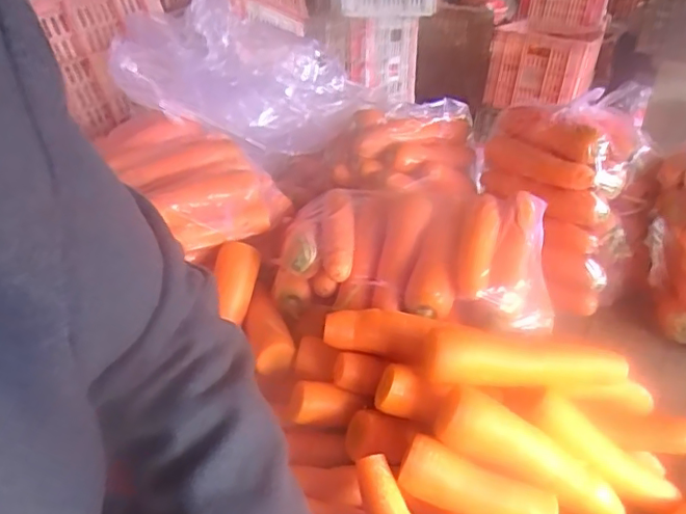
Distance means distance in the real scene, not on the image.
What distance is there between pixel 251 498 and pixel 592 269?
711mm

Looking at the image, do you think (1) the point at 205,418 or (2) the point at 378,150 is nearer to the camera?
(1) the point at 205,418

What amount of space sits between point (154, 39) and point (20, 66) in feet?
2.749

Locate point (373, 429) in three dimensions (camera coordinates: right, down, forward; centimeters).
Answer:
(3.1, 17.5, 61.8)

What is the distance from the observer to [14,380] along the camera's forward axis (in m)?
0.232

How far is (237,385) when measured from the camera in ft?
1.174

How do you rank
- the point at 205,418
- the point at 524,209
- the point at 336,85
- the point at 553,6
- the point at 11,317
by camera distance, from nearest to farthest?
the point at 11,317 < the point at 205,418 < the point at 524,209 < the point at 336,85 < the point at 553,6

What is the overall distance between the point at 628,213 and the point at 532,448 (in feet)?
1.563

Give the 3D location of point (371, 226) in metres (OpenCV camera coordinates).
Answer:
(0.038, -0.040, 0.794)

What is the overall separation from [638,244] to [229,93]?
2.281 feet

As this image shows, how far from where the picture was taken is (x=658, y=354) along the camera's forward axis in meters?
0.901

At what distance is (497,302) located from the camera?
2.246ft

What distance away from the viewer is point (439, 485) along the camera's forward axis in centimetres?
56.3

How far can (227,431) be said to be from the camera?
337mm

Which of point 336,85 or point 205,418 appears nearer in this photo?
point 205,418

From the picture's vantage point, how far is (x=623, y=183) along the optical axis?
0.853 meters

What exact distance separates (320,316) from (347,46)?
1.160 m

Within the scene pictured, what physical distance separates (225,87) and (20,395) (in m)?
0.779

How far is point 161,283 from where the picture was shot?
0.333 metres

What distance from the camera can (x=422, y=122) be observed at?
0.980 m

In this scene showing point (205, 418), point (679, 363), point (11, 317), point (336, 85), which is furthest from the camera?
point (336, 85)

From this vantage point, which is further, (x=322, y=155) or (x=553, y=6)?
(x=553, y=6)

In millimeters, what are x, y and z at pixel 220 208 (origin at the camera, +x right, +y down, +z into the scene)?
(-143, -57, 706)
